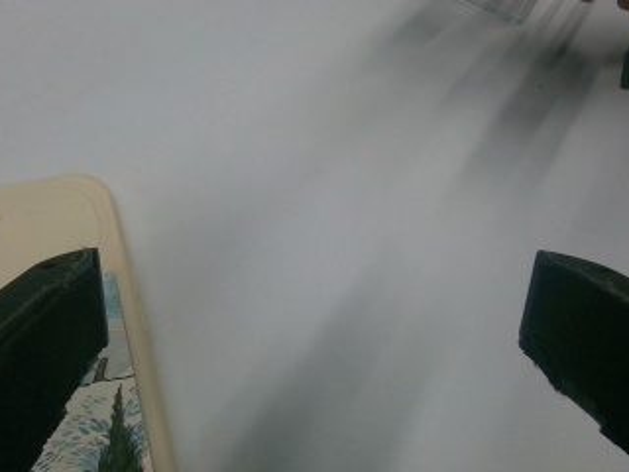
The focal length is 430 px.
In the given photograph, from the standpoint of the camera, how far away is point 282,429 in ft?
0.486

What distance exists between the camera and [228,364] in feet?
0.512

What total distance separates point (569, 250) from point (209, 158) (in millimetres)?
178

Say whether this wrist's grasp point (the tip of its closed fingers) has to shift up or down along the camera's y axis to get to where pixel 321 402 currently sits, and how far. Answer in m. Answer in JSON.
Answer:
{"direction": "down", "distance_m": 0.053}

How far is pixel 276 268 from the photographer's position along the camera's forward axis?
0.592 ft

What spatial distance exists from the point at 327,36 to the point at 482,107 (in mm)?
105

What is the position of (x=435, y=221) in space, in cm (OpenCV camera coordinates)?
(5.7, -0.7, 20.9)

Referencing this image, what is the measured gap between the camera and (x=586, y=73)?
0.295 meters

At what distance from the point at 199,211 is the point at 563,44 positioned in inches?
11.05

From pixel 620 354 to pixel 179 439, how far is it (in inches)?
4.97

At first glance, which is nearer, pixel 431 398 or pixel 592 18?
pixel 431 398

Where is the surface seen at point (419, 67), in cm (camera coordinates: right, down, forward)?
(6.4, -10.4, 27.0)

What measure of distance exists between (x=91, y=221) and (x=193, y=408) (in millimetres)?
84

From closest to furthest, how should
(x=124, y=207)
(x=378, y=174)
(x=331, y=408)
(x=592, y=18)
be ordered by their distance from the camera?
(x=331, y=408), (x=124, y=207), (x=378, y=174), (x=592, y=18)

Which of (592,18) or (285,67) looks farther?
(592,18)

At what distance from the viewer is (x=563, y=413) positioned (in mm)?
171

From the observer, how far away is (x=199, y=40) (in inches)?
9.88

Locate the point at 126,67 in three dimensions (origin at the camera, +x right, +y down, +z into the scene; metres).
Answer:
(-0.105, -0.094, 0.229)

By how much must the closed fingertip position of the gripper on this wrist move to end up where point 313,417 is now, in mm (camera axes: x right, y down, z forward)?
(0, 57, 38)

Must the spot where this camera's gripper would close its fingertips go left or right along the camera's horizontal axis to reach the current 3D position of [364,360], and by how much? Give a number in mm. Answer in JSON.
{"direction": "right", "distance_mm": 20}

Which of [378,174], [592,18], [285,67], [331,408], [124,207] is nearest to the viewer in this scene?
[331,408]

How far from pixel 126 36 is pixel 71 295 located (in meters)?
0.225

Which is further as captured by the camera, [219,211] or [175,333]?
[219,211]

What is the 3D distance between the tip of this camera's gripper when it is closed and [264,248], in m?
0.073

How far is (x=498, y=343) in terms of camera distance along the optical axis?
18.1cm

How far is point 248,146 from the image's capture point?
0.700 feet

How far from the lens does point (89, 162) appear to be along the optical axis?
0.628 feet
